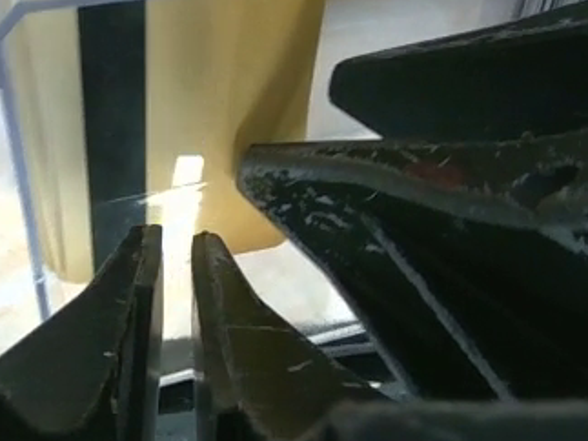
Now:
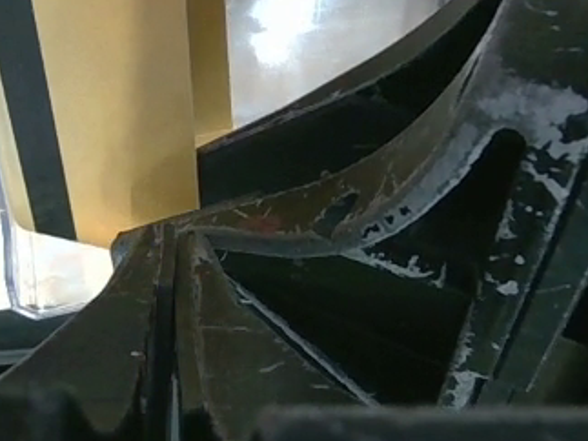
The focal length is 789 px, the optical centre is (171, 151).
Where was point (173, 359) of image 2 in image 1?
on the gripper
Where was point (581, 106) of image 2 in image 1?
moved
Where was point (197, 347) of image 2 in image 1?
on the gripper
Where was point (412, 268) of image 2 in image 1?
moved
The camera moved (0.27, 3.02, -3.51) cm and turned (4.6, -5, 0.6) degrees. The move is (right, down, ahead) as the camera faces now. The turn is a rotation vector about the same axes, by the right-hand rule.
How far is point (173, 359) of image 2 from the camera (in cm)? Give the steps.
Same point in image 1: it moves with the camera, so can't triangulate
Depth by eye ~ 8.9 cm
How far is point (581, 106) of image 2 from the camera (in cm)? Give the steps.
Same point in image 1: it moved, so can't triangulate
Depth by eye ~ 7.7 cm
